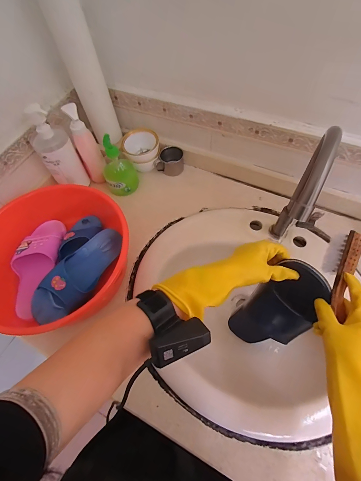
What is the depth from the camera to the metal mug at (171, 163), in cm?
69.3
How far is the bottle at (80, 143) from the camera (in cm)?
61.8
